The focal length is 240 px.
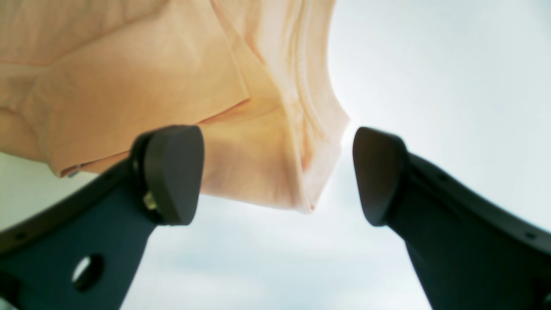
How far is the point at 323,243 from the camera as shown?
210mm

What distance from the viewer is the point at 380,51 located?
204mm

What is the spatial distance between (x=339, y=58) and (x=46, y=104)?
25.2 centimetres

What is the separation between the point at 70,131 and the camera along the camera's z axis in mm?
196

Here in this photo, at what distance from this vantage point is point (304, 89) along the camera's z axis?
0.200 meters

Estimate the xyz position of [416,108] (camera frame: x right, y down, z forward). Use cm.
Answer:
(12.0, -4.0, 20.1)

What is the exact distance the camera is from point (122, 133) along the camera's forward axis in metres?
0.199

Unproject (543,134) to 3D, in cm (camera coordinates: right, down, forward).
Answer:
(22.6, -1.8, 19.6)

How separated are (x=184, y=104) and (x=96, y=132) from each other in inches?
3.06

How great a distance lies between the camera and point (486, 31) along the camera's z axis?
198 millimetres

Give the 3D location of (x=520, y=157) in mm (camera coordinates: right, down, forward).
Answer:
(207, 2, 197)

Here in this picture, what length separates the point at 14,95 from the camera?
20.2 cm

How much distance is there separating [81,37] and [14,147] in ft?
0.382

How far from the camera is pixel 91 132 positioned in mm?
198

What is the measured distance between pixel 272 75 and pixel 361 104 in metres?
0.080

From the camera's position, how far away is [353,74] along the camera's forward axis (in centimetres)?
20.5

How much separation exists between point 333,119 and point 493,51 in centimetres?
14.7

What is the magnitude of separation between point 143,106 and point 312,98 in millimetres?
143
